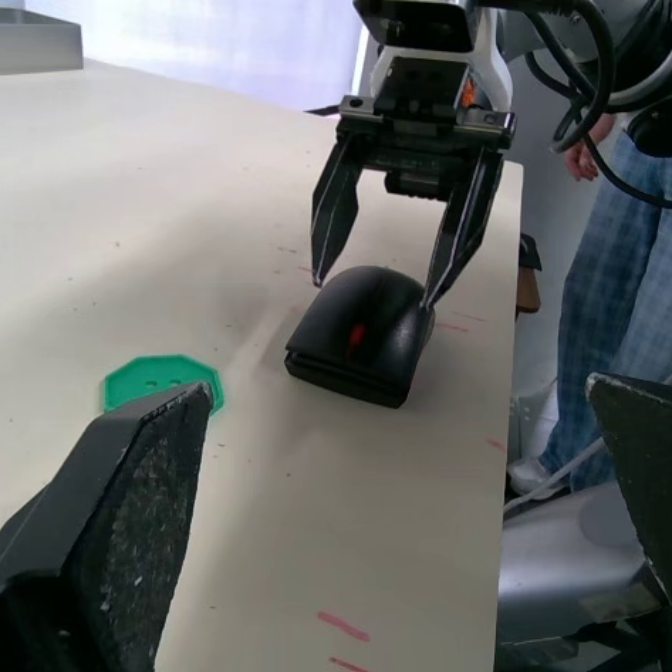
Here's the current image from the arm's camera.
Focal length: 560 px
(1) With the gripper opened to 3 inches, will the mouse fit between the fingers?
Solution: yes
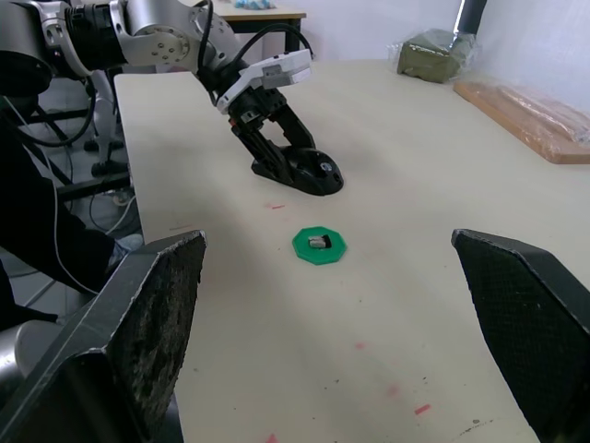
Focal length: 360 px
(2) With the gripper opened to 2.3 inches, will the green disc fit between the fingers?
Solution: yes
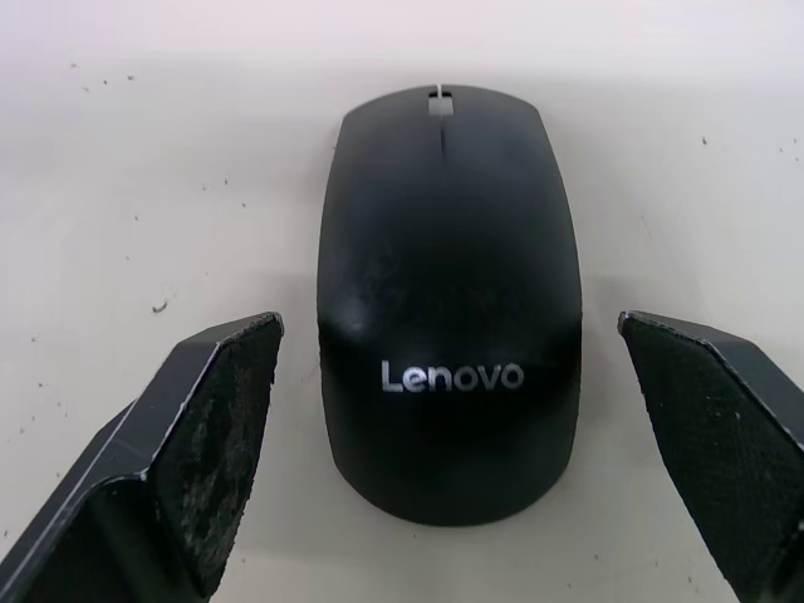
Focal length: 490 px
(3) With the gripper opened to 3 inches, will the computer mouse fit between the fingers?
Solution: yes
